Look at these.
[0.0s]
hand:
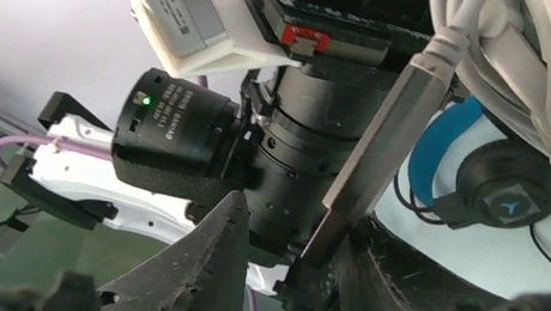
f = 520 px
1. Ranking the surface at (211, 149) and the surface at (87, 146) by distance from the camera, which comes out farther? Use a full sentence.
Checking the surface at (211, 149) against the surface at (87, 146), the farther from the camera turns out to be the surface at (87, 146).
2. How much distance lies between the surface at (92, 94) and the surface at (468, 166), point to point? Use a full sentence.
Going straight from the surface at (92, 94) to the surface at (468, 166) covers 21.3 inches.
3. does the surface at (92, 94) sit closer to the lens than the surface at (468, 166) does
nope
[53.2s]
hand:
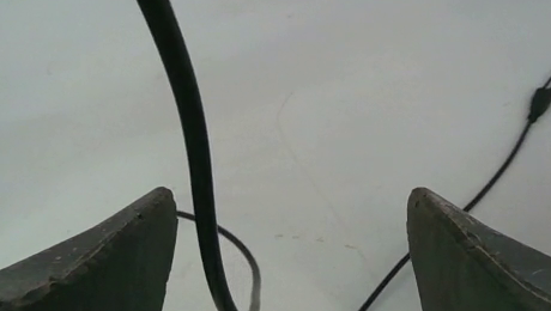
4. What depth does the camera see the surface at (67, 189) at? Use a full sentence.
The surface at (67, 189) has a depth from the camera of 14.0 inches.
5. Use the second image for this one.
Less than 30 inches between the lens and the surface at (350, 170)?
yep
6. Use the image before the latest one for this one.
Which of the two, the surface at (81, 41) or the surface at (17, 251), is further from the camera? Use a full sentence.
Of the surface at (81, 41) and the surface at (17, 251), the one with the larger depth is the surface at (17, 251).
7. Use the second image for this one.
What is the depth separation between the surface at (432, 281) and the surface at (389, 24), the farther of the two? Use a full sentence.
Behind the surface at (432, 281), at a greater camera distance, sits the surface at (389, 24), by 13.3 inches.
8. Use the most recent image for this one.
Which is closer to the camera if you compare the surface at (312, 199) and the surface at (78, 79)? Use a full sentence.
The nearer to the camera, of the surface at (312, 199) and the surface at (78, 79), is the surface at (312, 199).
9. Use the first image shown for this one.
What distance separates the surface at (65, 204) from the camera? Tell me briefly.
The depth of the surface at (65, 204) is 18.6 inches.
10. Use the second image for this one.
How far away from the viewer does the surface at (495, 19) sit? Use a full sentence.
The estimated depth of the surface at (495, 19) from the camera is 18.1 inches.
